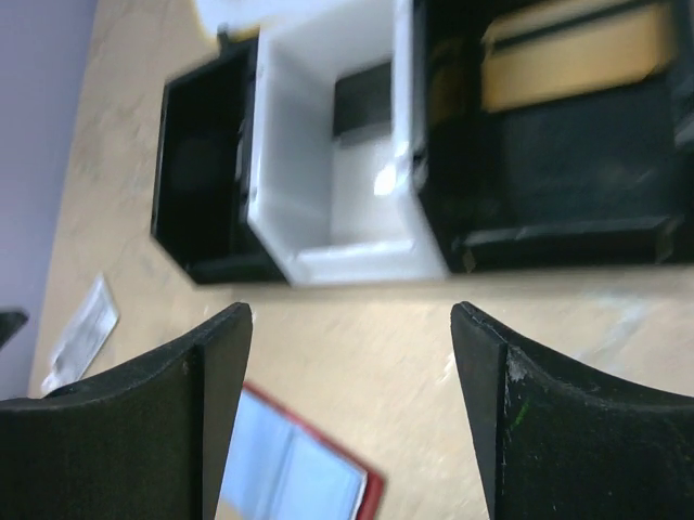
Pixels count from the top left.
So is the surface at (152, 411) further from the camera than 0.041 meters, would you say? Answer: Yes.
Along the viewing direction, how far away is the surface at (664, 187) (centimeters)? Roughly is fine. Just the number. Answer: 22
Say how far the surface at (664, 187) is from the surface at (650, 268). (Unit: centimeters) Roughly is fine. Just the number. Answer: 4
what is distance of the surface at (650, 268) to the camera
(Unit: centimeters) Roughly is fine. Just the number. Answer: 22
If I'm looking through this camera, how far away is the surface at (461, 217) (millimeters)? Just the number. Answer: 238
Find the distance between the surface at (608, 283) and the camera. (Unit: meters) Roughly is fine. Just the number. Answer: 0.23
